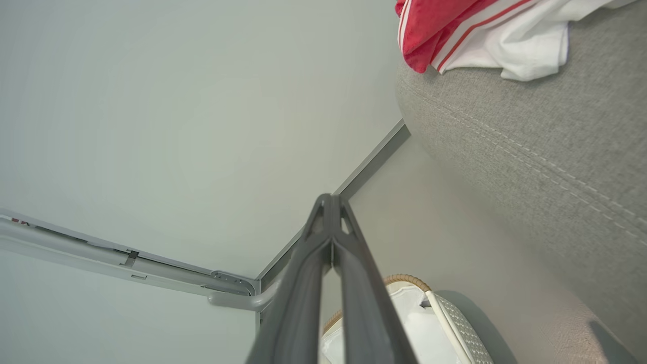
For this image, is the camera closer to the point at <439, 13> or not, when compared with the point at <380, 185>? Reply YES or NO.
YES.

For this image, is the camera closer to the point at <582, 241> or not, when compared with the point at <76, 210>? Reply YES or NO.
YES.

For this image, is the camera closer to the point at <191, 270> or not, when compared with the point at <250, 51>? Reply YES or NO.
NO.

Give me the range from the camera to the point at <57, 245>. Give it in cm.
60.7 cm.

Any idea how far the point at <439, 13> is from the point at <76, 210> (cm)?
88.8 cm.

